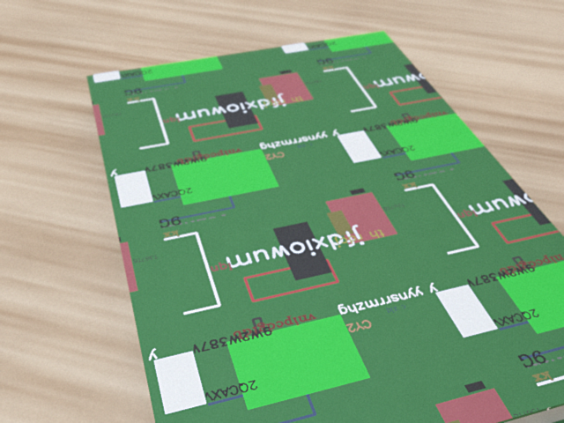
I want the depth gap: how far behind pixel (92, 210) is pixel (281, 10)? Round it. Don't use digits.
eleven centimetres

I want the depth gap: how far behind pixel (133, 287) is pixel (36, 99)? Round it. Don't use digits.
nine centimetres

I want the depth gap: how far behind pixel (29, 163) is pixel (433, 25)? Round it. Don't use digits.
eight centimetres

